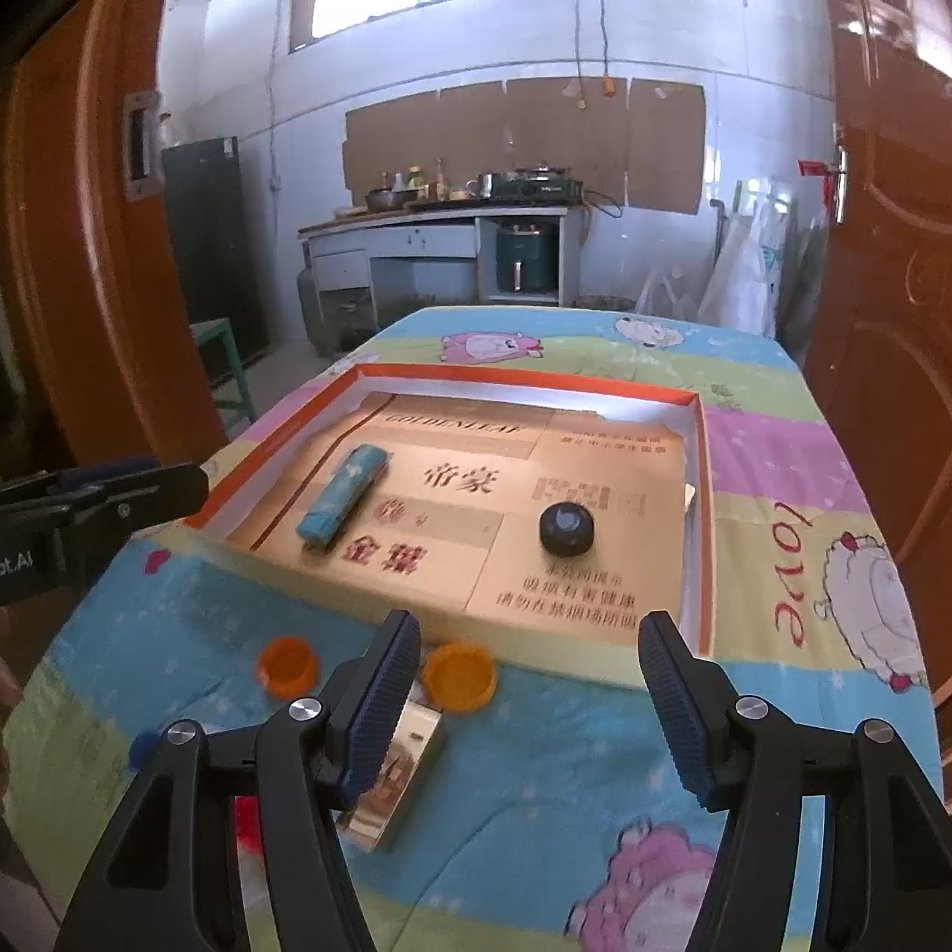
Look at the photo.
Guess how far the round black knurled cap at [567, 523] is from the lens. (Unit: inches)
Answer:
approx. 9.3 in
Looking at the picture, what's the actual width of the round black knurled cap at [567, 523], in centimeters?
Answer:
approx. 2.8 cm
